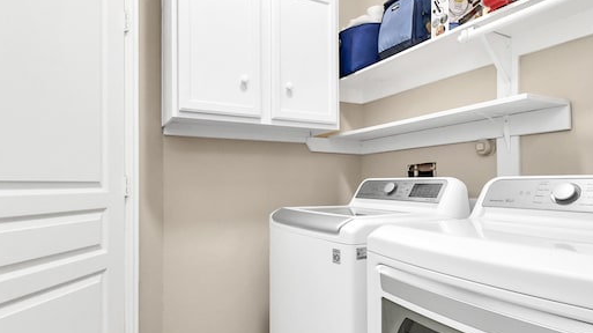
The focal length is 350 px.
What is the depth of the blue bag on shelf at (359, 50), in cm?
202.1
